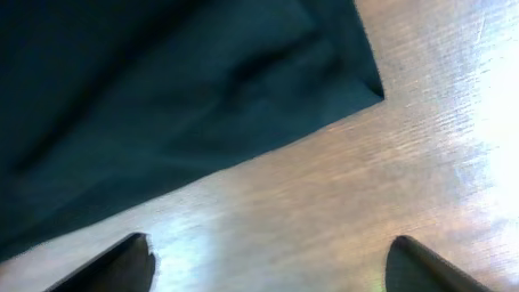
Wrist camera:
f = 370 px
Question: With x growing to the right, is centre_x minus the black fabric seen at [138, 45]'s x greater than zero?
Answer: yes

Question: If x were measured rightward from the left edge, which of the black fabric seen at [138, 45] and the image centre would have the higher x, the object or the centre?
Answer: the centre

